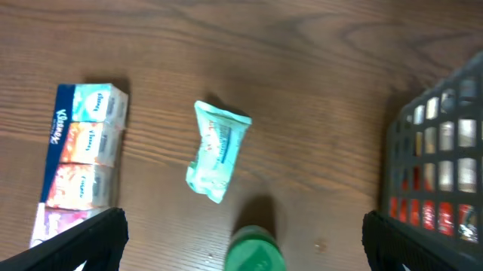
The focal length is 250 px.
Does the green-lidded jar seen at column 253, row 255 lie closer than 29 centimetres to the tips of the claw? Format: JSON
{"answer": true}

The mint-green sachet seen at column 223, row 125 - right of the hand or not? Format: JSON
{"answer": false}

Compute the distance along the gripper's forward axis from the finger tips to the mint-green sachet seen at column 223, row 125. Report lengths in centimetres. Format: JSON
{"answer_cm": 22.6}

